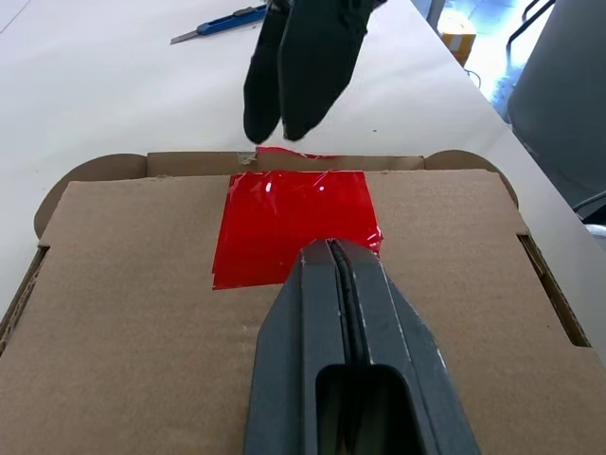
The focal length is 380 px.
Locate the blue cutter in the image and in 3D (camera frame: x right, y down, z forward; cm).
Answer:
[221, 22], at (-8.1, -20.5, 36.6)

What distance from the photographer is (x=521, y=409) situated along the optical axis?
0.082m

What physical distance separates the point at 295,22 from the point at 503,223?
0.295 feet

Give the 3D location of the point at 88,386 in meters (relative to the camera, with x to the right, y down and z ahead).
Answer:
(-0.049, 0.036, 0.084)

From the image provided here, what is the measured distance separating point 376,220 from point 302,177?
0.029 meters

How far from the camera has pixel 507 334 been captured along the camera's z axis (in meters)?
0.094

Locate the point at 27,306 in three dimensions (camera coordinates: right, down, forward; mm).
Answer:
(-72, 20, 97)

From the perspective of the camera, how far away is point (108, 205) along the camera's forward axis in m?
0.122

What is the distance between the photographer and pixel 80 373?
0.281 feet

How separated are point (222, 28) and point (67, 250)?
32.6 centimetres

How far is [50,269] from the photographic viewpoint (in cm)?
10.5

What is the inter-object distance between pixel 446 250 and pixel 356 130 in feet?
0.551

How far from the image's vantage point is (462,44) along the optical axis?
1.187 m

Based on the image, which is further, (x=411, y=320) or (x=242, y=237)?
(x=242, y=237)

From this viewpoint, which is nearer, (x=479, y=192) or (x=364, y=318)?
(x=364, y=318)

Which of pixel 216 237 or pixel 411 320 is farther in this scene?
pixel 216 237

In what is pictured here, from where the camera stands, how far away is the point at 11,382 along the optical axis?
8.4 centimetres

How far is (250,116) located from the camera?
171mm
